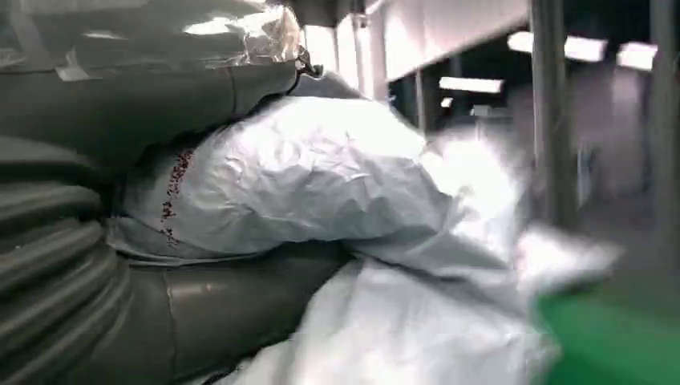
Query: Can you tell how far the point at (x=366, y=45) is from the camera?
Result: 1.85 m.
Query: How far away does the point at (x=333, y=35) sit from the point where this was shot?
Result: 1.87 m.
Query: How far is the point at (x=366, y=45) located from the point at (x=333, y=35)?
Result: 0.19 m.
